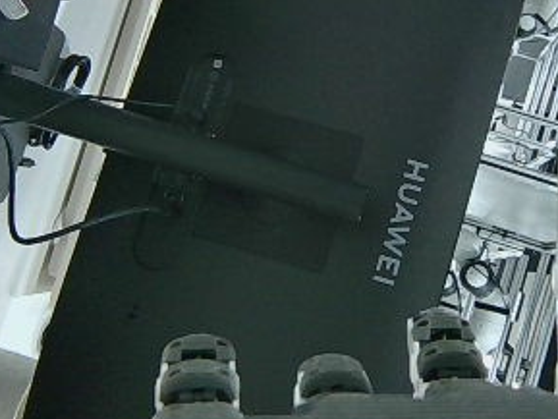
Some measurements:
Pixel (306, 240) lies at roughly 749 millimeters from the camera.
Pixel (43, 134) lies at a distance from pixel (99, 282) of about 175 millimeters.
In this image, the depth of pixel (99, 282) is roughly 791 millimeters.
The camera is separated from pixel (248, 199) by 765 millimeters.
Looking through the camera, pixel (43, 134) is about 879 millimeters away.
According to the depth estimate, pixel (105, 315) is 787 millimeters from the camera.
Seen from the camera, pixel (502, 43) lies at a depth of 739 millimeters.
